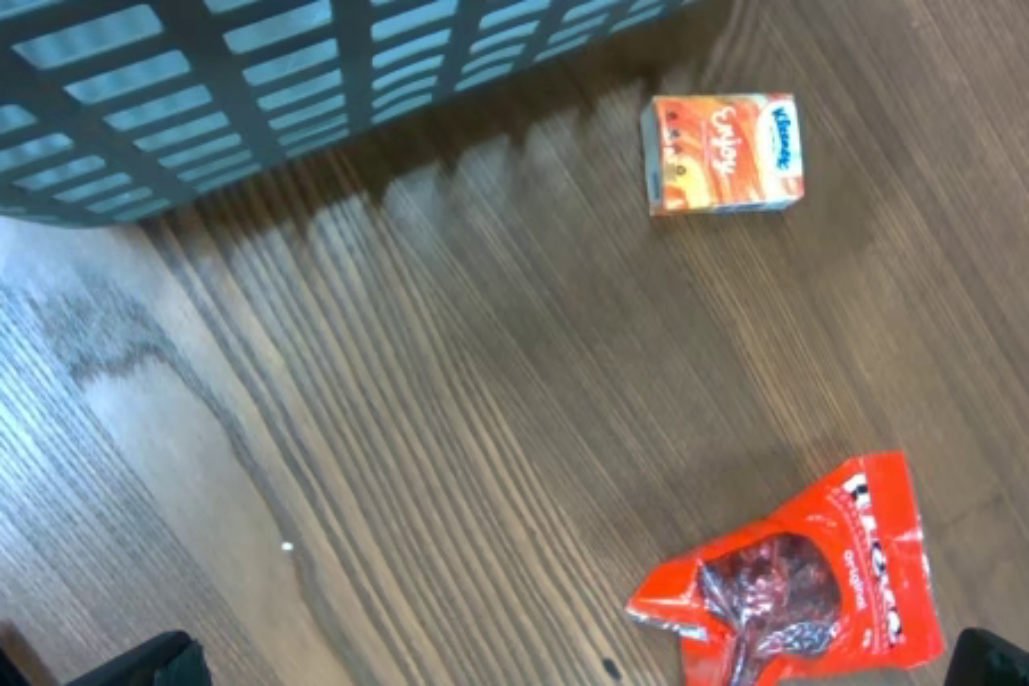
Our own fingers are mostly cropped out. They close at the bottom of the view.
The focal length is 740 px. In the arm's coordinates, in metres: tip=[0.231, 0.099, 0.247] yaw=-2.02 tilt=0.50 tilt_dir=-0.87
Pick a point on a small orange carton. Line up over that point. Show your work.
Small orange carton: pixel (721, 139)
Going straight down, the gripper lands at: (453, 481)
Gap right in the image ~ 0.122 m
Gap up in the image ~ 0.163 m
Image right, in the arm's axes = (cos(yaw), sin(yaw)) = (cos(-2.02), sin(-2.02)) = (-0.434, -0.901)
Image up, in the arm's axes = (-sin(yaw), cos(yaw)) = (0.901, -0.434)
Move = gap right * image right + gap up * image up = 0.122 * (-0.434, -0.901) + 0.163 * (0.901, -0.434) = (0.094, -0.181) m
New position = tip + move = (0.231, 0.099) + (0.094, -0.181) = (0.325, -0.082) m
Distance to move = sqrt(0.094**2 + (-0.181)**2) = 0.204 m
Lined up before the move (within 0.02 m)? 0.204 >= 0.02, so no
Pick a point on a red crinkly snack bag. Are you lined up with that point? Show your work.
Red crinkly snack bag: pixel (796, 600)
Going straight down, the gripper lands at: (453, 481)
Gap right in the image ~ 0.155 m
Gap up in the image ~ -0.054 m
Image right, in the arm's axes = (cos(yaw), sin(yaw)) = (cos(-2.02), sin(-2.02)) = (-0.434, -0.901)
Image up, in the arm's axes = (-sin(yaw), cos(yaw)) = (0.901, -0.434)
Move = gap right * image right + gap up * image up = 0.155 * (-0.434, -0.901) + (-0.054) * (0.901, -0.434) = (-0.116, -0.116) m
New position = tip + move = (0.231, 0.099) + (-0.116, -0.116) = (0.115, -0.017) m
Distance to move = sqrt((-0.116)**2 + (-0.116)**2) = 0.164 m
Lined up (within 0.02 m)? 0.164 >= 0.02, so no
